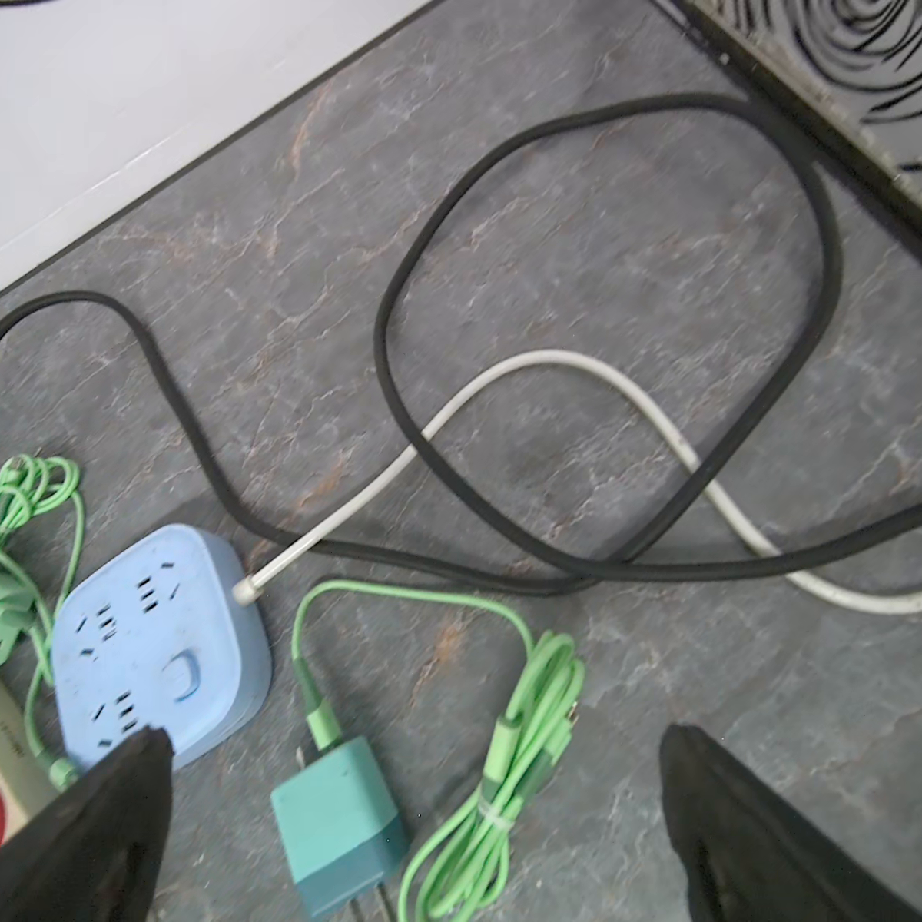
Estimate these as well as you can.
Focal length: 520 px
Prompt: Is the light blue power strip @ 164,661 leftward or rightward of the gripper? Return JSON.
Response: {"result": "left"}

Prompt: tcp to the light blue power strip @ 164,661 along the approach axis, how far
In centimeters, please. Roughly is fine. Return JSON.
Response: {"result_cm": 11}

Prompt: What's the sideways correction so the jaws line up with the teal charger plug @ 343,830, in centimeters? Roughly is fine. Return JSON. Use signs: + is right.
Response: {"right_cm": -3}

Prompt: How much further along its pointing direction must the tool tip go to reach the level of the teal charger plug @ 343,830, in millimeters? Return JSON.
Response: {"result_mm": 55}

